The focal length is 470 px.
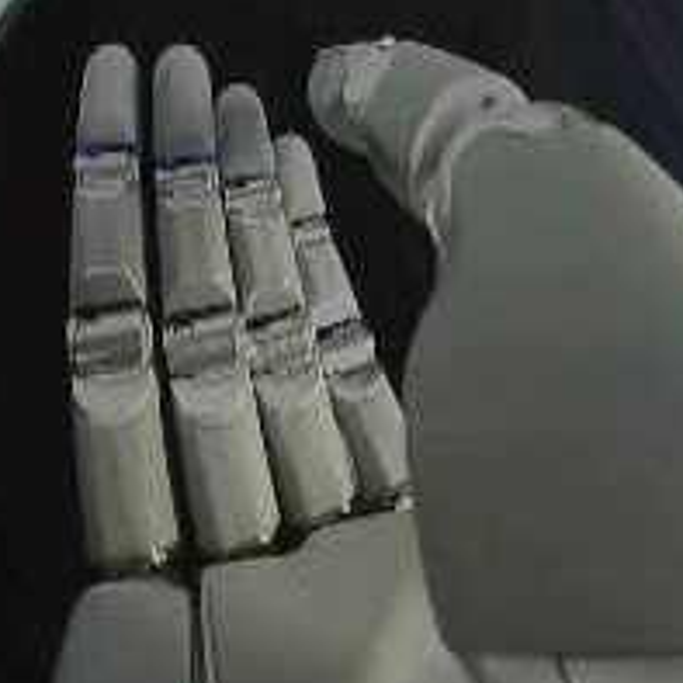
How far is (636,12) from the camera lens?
2.595ft

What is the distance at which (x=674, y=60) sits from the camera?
885 mm

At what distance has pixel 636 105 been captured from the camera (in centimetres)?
81.4

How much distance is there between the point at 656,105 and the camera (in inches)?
33.61

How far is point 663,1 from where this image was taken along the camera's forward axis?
84.7 cm
